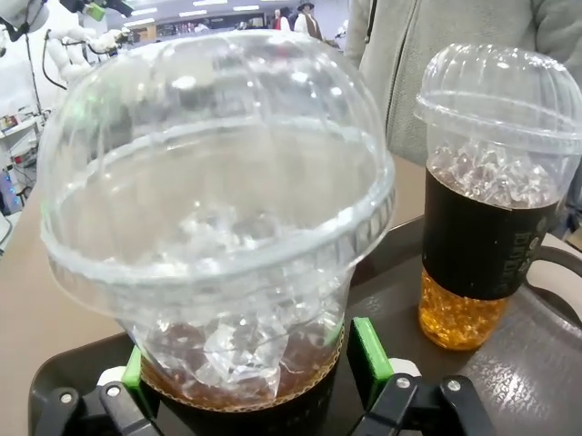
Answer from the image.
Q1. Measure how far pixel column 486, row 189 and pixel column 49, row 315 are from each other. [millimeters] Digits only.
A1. 339

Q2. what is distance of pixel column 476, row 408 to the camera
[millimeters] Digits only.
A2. 72

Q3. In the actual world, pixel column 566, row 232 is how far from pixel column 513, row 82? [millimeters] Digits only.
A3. 2334

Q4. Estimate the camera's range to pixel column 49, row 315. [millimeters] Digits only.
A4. 237

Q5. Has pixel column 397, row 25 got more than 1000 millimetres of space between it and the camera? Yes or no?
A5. No.

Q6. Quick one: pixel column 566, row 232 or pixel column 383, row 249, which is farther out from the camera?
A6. pixel column 566, row 232

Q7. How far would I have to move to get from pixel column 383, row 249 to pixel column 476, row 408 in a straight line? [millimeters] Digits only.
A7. 198

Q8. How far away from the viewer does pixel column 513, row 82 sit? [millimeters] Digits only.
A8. 102

